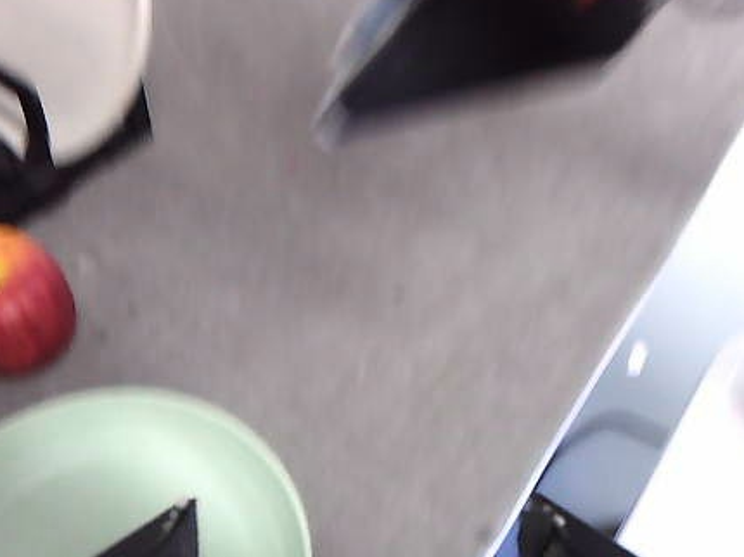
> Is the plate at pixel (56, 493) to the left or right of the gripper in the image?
Left
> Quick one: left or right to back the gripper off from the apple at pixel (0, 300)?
Right
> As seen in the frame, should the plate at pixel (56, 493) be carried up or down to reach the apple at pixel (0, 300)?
Up
